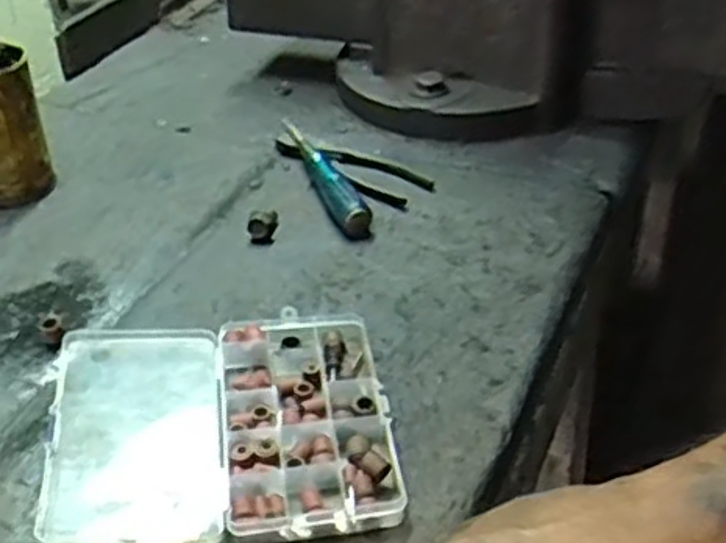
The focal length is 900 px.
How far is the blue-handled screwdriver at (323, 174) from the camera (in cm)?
76.7
